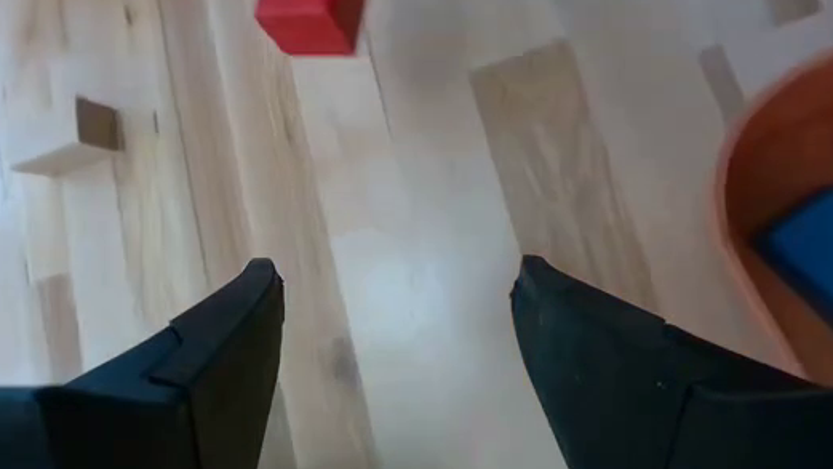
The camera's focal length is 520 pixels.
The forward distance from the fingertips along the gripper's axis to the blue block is 0.054 metres.
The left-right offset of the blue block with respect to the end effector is 0.138 metres to the right.
